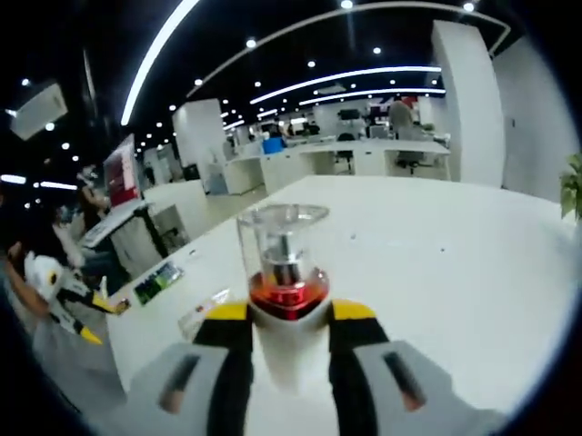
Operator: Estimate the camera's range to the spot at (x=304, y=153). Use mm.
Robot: The camera is 2632 millimetres from the spot at (x=304, y=153).
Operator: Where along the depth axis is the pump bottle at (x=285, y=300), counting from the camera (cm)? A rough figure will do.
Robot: I'd say 8 centimetres.
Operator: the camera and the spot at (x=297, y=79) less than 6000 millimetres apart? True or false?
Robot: True
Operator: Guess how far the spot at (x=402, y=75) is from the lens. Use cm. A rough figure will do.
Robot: Somewhere near 366 centimetres.
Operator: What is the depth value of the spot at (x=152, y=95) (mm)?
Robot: Somewhere near 2614 millimetres.
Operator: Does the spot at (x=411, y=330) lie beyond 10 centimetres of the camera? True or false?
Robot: True
